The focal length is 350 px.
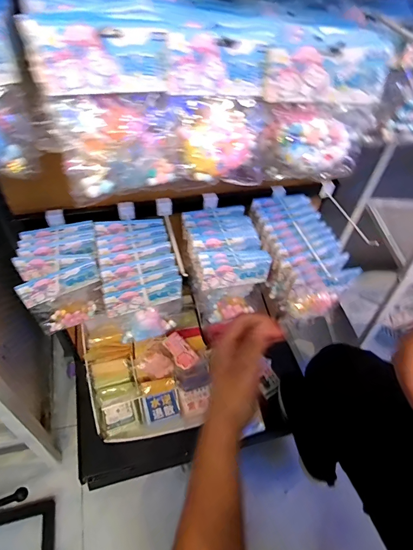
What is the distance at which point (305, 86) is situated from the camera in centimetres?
39.6

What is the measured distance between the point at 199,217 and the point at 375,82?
377mm

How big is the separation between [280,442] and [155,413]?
1.367 ft

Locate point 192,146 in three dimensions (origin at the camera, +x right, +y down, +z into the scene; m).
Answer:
(-0.016, -0.147, 0.394)

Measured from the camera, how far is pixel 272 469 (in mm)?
1006

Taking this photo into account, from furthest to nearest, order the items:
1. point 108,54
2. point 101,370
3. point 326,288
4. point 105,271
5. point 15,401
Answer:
point 101,370 → point 15,401 → point 326,288 → point 105,271 → point 108,54

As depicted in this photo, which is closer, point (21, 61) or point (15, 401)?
point (21, 61)

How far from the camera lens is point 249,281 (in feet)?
2.140

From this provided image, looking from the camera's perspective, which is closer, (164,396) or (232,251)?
(232,251)

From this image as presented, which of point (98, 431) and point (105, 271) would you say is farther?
point (98, 431)

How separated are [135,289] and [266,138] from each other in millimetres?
299

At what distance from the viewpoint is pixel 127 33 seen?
12.84 inches

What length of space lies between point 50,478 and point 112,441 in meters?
0.200

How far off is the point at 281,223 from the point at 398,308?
0.591 meters

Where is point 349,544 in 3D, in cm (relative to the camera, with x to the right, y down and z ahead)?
(37.3, 70.2, 89.8)

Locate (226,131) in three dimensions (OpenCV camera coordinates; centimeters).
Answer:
(2.4, -16.7, 40.1)

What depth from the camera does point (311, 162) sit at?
1.435 ft

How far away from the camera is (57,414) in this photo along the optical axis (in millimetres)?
993

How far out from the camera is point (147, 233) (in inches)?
25.71

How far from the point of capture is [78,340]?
0.931m

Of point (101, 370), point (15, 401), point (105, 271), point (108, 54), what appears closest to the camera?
point (108, 54)

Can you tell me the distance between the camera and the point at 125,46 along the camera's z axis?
12.96 inches

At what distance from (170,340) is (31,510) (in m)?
0.537
